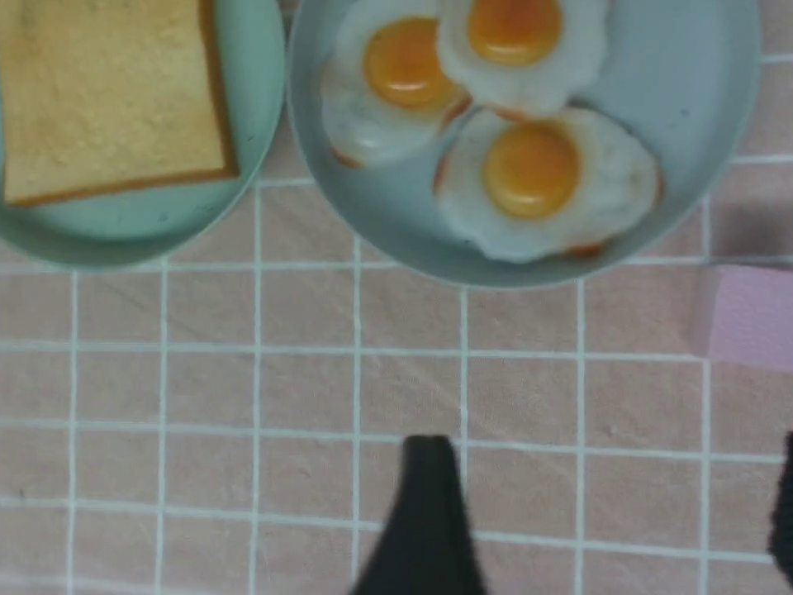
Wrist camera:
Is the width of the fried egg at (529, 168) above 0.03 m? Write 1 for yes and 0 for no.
1
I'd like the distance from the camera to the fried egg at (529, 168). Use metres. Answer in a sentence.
Its depth is about 0.310 m.
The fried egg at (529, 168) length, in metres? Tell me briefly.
0.089 m end to end.
